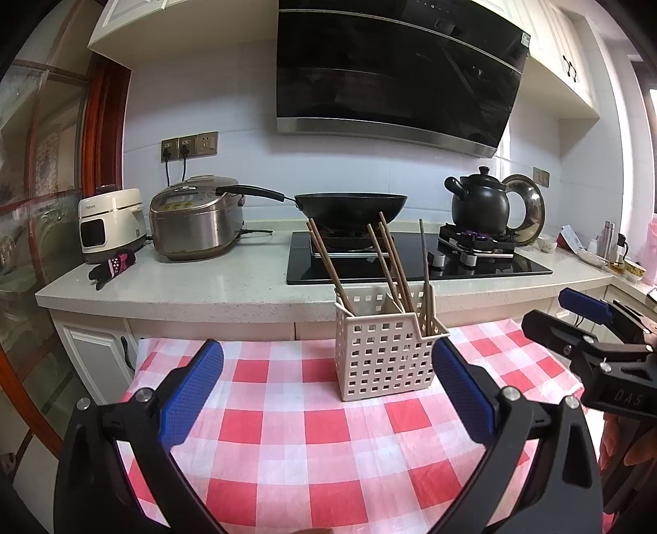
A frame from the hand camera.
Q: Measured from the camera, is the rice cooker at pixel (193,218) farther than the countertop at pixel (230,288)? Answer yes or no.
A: Yes.
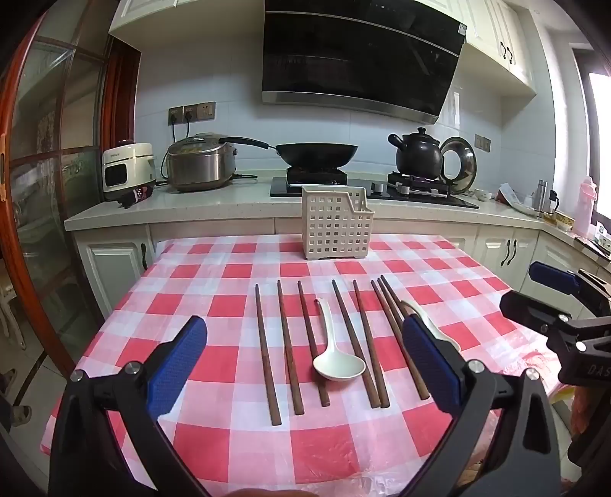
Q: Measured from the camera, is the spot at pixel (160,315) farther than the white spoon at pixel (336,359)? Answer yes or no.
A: Yes.
